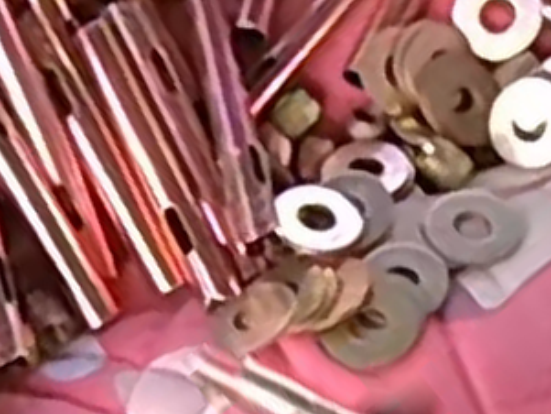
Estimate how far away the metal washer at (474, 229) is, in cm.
34.4
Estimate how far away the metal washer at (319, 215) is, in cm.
34.5
